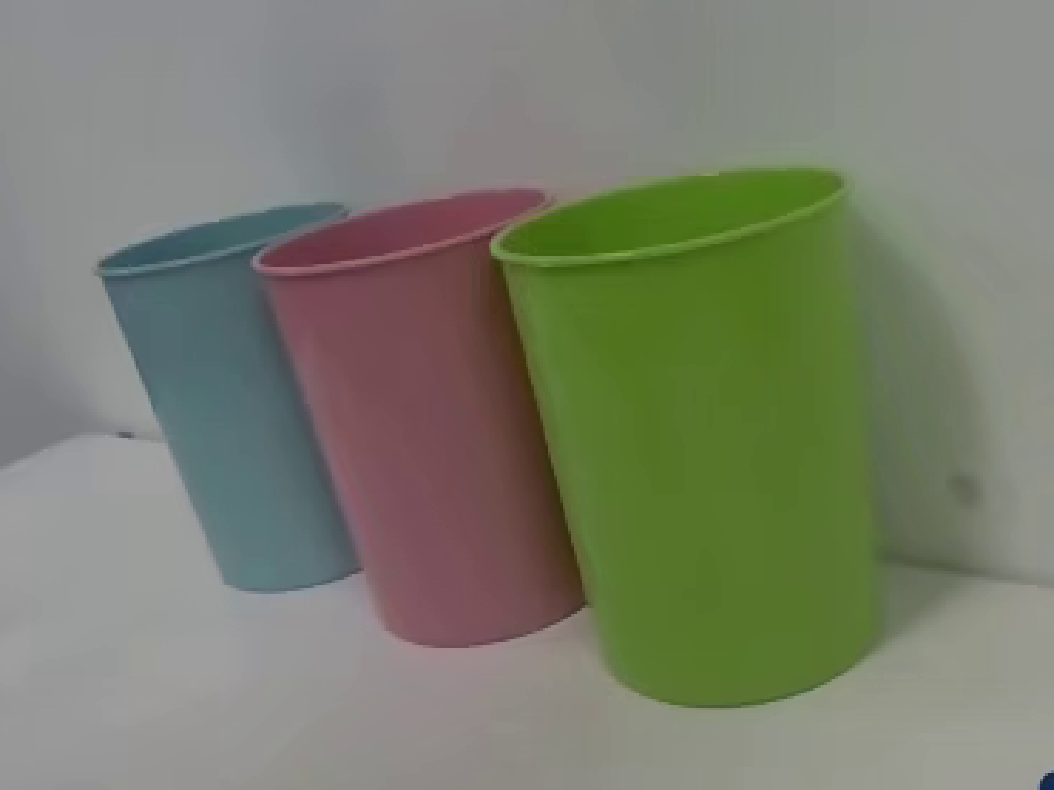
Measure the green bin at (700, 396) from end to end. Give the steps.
True size ≈ 26.4 cm
Opposite edges: (661, 181), (764, 697)
Size in the image = sqrt((764 - 661)^2 + (697 - 181)^2) = 526 px
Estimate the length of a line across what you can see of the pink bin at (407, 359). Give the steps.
True size ≈ 27.0 cm
Opposite edges: (398, 205), (476, 644)
Size in the image = sqrt((476 - 398)^2 + (644 - 205)^2) = 446 px
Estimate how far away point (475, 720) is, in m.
0.560
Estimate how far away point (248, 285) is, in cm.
64.9
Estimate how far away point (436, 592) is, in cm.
61.6
